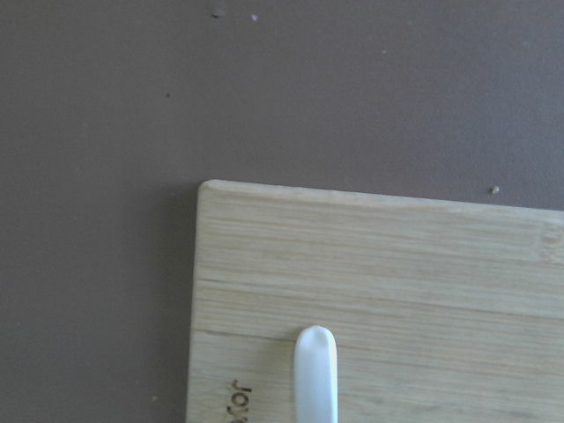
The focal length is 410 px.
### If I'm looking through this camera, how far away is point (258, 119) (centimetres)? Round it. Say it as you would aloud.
Eighteen centimetres

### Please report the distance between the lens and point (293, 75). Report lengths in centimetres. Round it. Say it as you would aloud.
Seventeen centimetres

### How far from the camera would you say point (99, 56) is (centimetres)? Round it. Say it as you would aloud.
Eighteen centimetres

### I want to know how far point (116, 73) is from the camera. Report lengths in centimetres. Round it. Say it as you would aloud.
Eighteen centimetres

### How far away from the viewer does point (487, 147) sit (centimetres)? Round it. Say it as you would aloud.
Seventeen centimetres

